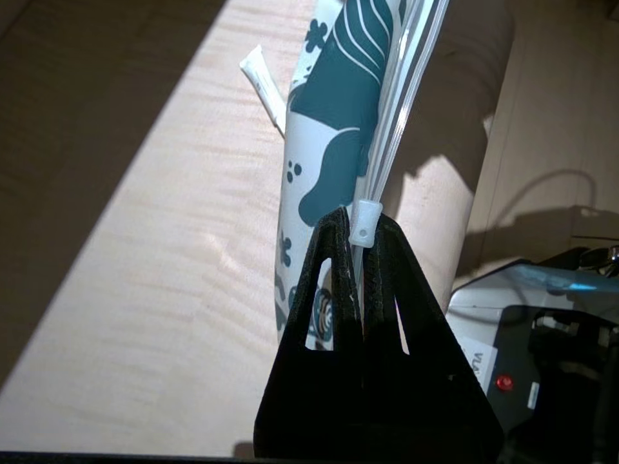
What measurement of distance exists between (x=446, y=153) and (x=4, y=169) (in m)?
0.290

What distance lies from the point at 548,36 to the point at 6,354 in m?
1.499

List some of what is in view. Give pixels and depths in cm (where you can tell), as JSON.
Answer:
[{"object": "white slider", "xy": [364, 222]}, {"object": "bag", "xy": [325, 129], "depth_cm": 14.3}]

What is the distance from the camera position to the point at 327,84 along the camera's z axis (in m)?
0.141

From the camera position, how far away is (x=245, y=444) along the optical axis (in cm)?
20.9

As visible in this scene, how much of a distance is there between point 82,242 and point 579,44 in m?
1.472

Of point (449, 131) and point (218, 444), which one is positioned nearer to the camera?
point (218, 444)

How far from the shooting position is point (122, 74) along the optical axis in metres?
0.303

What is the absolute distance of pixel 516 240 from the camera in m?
1.028

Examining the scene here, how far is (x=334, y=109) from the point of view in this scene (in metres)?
0.140

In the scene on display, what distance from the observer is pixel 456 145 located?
0.885ft

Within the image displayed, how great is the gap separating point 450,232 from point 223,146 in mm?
154

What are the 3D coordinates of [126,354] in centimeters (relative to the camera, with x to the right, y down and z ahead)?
(-10.1, 6.7, 22.9)

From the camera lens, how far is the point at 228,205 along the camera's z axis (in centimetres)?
25.9

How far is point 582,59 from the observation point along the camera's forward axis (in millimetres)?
1214

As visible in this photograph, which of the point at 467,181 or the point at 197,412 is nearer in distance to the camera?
the point at 197,412

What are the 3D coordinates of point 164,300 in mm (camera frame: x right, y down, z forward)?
(-83, 39, 239)

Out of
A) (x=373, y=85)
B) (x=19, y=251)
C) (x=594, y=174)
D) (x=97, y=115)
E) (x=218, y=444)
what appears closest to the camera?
(x=373, y=85)
